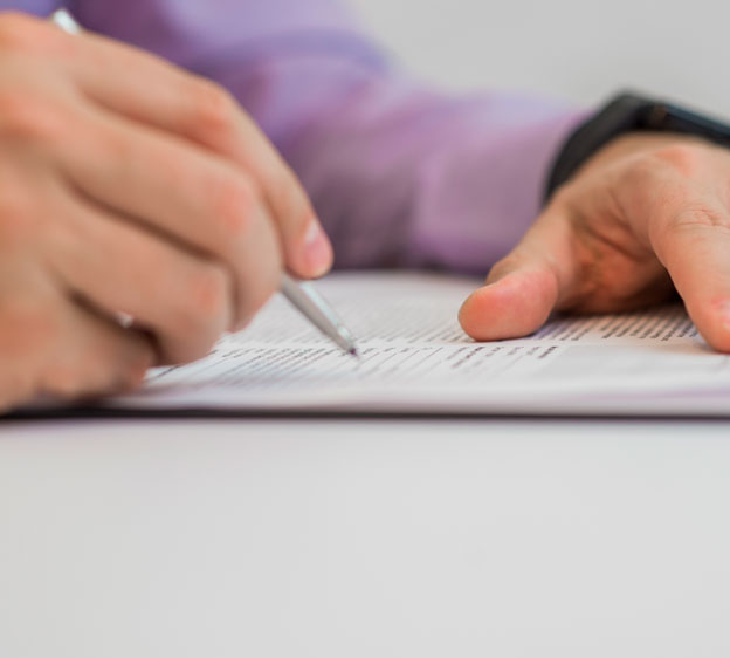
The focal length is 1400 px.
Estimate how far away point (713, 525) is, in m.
0.275
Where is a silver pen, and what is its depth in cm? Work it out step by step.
Position in the image: (288, 286)
Edges: (56, 12), (356, 354)
Span in pixels = sqrt((356 - 56)^2 + (354 - 12)^2) = 455 px
True span: about 11.5 cm
Depth = focal length * true span / span in pixels = 1400 * 11.5 / 455 = 35.4 cm
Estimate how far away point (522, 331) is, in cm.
40.0
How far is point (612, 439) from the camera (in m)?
0.312
